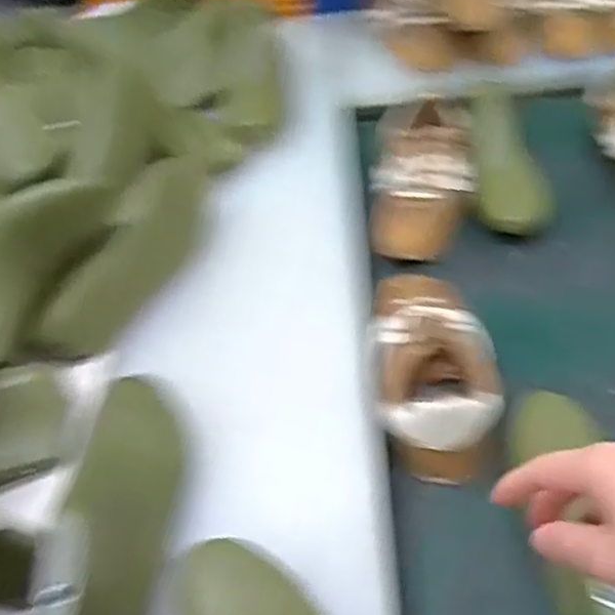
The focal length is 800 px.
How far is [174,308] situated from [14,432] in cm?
19.6

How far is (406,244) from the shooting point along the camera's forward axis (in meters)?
0.827

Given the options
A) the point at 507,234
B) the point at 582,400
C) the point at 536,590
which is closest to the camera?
the point at 536,590

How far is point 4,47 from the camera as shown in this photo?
3.571 ft

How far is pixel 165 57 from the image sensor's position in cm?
117.9

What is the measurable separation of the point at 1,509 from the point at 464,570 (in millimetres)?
335

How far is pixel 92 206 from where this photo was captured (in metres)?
0.784

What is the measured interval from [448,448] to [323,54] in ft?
2.820

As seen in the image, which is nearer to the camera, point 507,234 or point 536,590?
point 536,590

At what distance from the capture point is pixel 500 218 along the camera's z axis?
0.829 meters

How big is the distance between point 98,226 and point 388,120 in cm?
37.8

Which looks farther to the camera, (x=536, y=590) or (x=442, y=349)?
(x=442, y=349)

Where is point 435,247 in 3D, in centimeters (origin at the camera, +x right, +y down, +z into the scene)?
(13.3, -6.1, 82.3)

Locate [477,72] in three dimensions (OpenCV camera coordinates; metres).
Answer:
(0.219, -0.298, 1.030)

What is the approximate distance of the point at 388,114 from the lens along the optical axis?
39.10 inches

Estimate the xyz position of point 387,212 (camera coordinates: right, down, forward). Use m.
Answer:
(0.088, -0.099, 0.856)

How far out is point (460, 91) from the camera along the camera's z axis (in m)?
1.014

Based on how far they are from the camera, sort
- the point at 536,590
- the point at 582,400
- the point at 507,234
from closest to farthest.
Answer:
the point at 536,590, the point at 582,400, the point at 507,234

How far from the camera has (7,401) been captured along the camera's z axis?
674mm

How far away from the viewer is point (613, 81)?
970 mm

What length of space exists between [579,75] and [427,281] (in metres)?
0.400
